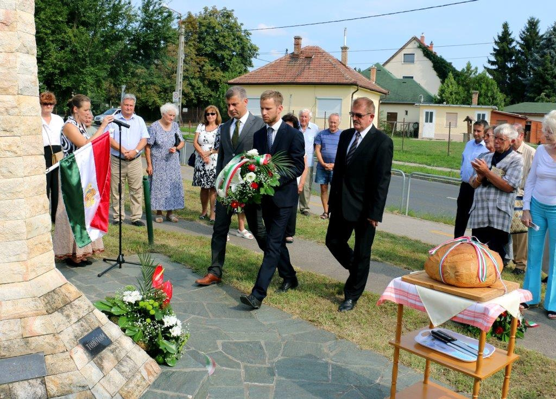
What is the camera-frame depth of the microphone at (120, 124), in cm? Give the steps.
Opposite edges: (112, 121), (129, 127)
Actual size across the line of sight: about 21.4 cm
Size in pixels = sqrt((129 - 112)^2 + (127 - 121)^2) = 18 px
Focal length: about 540 px
Depth = focal length * actual size / size in pixels = 540 * 21.4 / 18 = 642.0 cm
